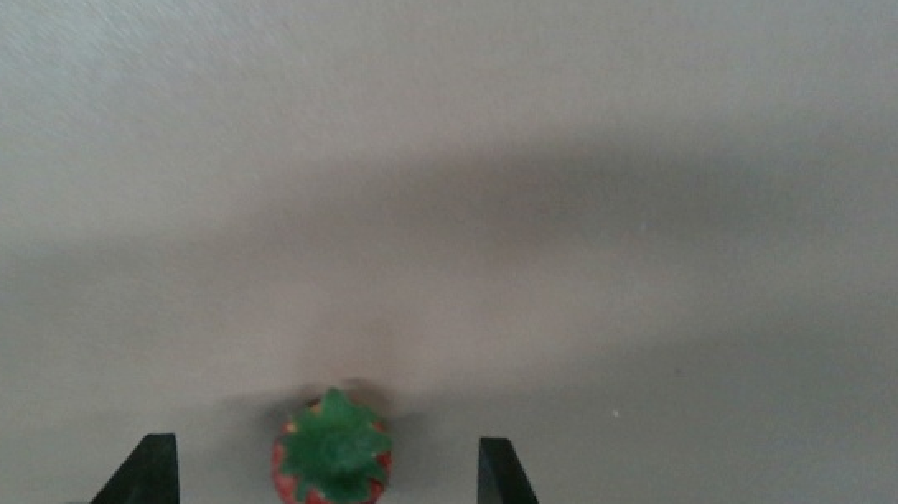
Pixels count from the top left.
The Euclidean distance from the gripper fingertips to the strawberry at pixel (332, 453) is 9 mm.
